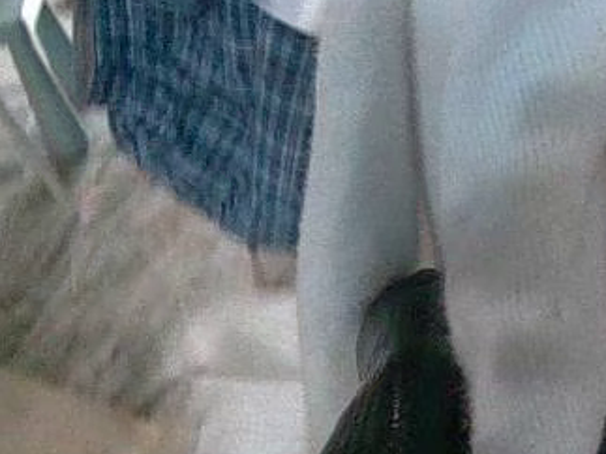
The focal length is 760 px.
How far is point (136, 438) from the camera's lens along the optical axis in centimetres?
98.0

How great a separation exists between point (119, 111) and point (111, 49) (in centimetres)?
5.3

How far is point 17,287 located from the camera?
1.238 m

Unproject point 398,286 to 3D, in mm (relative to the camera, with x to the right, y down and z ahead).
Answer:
(12, 7, 95)

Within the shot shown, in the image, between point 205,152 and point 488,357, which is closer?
point 488,357

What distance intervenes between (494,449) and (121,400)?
3.361ft

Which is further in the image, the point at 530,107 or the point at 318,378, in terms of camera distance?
the point at 318,378

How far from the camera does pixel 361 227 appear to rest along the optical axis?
95mm

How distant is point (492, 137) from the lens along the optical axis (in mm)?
60

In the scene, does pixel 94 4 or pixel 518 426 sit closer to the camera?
pixel 518 426

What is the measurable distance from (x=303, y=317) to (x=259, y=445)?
0.865m

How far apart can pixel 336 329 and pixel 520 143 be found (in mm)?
49

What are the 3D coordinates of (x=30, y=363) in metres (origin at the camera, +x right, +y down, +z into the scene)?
(-0.373, 0.190, 1.109)

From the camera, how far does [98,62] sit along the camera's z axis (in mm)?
638

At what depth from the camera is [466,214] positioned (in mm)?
61

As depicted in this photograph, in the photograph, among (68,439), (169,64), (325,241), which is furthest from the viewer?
(68,439)

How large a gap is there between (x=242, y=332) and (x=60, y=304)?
300 millimetres

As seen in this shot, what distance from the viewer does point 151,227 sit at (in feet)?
4.250

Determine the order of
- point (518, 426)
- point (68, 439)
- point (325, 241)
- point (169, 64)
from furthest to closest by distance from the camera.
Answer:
point (68, 439), point (169, 64), point (325, 241), point (518, 426)

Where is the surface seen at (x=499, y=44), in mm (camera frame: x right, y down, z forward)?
(16, -15, 61)

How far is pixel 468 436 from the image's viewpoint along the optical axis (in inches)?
2.31

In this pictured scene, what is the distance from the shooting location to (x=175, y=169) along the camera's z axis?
0.656 m

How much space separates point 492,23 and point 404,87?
0.070ft
